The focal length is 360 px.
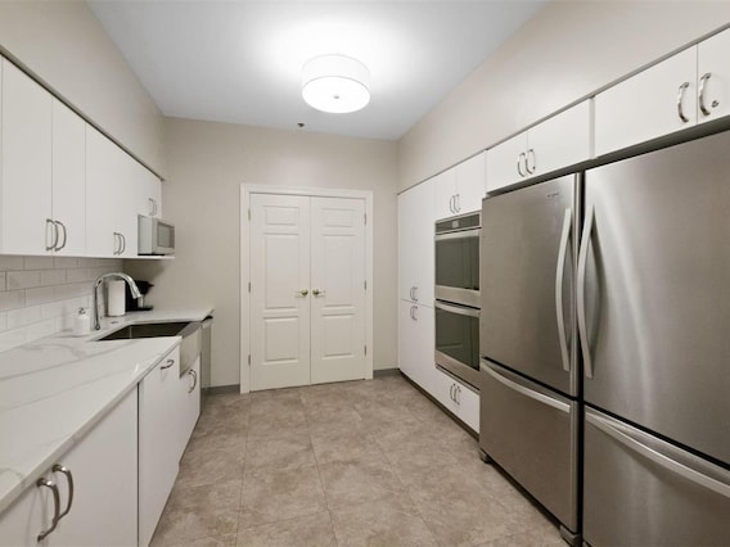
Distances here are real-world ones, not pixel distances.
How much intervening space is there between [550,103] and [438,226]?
4.55ft

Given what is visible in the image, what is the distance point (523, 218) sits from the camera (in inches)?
73.4

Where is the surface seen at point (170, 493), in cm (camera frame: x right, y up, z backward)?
(-109, -124, -206)

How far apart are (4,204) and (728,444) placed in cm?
258

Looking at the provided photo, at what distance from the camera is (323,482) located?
85.5 inches

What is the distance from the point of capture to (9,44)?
4.51 ft

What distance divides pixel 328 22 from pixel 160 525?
2.84 metres

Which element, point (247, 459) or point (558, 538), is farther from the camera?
point (247, 459)

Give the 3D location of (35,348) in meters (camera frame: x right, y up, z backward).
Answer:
(-1.62, -0.37, -1.83)

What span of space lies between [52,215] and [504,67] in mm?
2580

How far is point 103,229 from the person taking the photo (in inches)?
85.8

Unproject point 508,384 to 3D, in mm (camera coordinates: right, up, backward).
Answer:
(819, -632, -1989)

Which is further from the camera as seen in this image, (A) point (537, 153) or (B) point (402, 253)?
(B) point (402, 253)

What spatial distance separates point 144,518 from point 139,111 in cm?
271

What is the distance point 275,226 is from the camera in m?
3.77

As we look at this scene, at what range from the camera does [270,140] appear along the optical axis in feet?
12.3

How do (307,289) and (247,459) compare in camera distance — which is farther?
(307,289)

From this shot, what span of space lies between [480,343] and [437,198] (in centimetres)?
137

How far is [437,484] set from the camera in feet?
6.95

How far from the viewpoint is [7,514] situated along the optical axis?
0.78 meters

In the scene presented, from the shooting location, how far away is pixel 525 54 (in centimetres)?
204

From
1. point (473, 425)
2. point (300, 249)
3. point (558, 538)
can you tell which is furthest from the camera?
point (300, 249)

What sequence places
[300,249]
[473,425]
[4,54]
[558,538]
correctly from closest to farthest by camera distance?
[4,54], [558,538], [473,425], [300,249]
